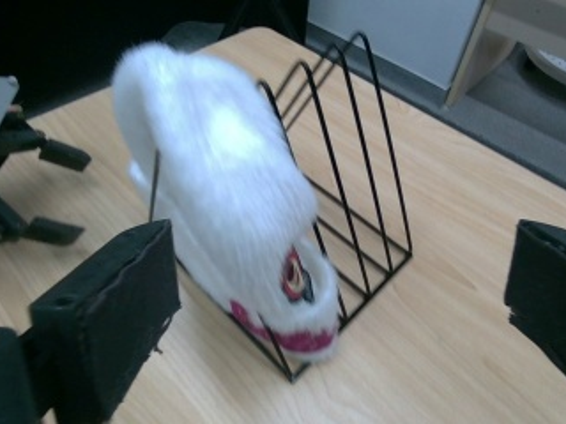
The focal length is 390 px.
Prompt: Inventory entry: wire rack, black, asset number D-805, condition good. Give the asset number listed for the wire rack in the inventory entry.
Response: D-805

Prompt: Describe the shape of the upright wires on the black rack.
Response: Narrow arched loops

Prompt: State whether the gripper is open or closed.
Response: Open

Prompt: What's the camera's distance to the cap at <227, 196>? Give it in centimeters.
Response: 18.3

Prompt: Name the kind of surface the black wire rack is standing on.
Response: A light wood tabletop

